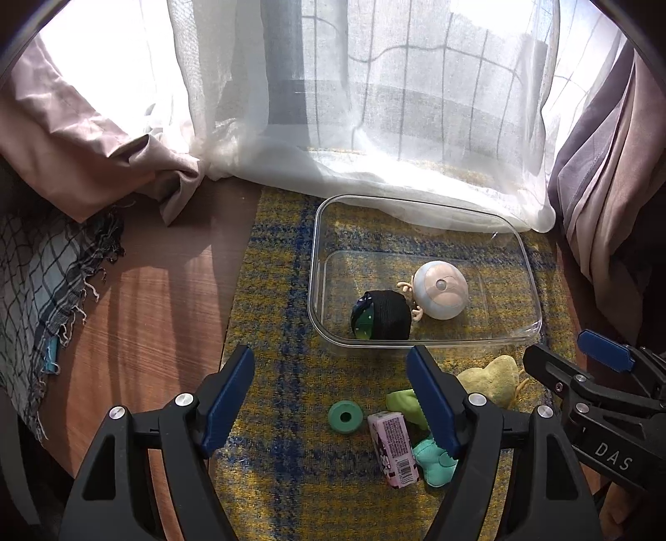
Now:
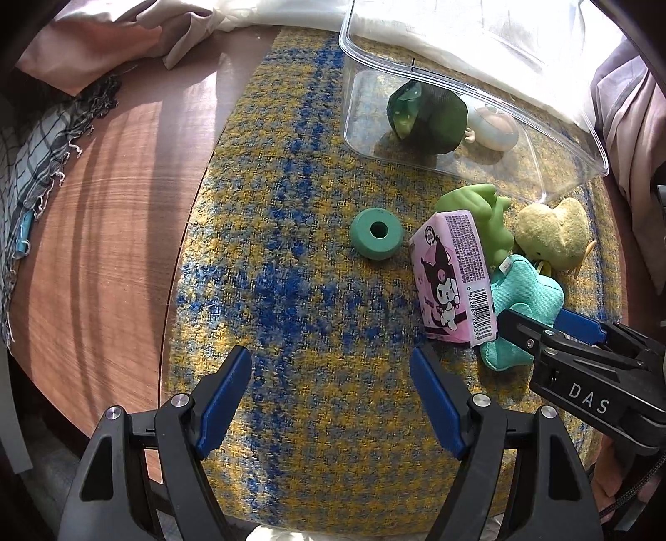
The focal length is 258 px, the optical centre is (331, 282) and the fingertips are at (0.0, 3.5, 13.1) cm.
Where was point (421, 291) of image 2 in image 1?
[375, 451]
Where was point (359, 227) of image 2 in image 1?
[333, 418]
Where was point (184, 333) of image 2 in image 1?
[224, 474]
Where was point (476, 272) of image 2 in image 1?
[401, 451]
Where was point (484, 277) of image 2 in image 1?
[408, 452]
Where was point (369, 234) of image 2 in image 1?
[339, 421]
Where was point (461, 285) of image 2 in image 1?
[391, 459]
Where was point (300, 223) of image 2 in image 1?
[294, 411]
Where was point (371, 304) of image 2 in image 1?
[344, 457]
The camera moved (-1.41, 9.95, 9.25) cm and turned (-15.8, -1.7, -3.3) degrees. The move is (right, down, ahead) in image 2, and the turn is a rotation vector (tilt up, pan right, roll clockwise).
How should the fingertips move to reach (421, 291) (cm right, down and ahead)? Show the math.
In image 1: (375, 451)
Lens distortion: too large to triangulate
Estimated depth ≈ 16.0 cm
Right of the camera ≈ 5.9 cm
Down from the camera ≈ 0.6 cm
From the fingertips = (right, down, depth) − fingertips = (5.9, 0.6, 16.0) − (0.0, 3.5, 13.1) = (5.9, -2.9, 2.9) cm
Would the fingertips close on that exact spot? no
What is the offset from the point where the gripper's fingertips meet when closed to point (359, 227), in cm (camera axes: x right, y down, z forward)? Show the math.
In image 1: (333, 418)
Lens distortion: too large to triangulate
Estimated depth ≈ 16.1 cm
Right of the camera = (x − centre x) × depth ÷ focal length = (359 − 331) × 16.1 ÷ 258 = 1.7 cm
Down from the camera = (y − centre y) × depth ÷ focal length = (227 − 282) × 16.1 ÷ 258 = -3.4 cm
From the fingertips = (right, down, depth) − fingertips = (1.7, -3.4, 16.1) − (0.0, 3.5, 13.1) = (1.7, -6.9, 3.0) cm
Would the fingertips close on that exact spot? no
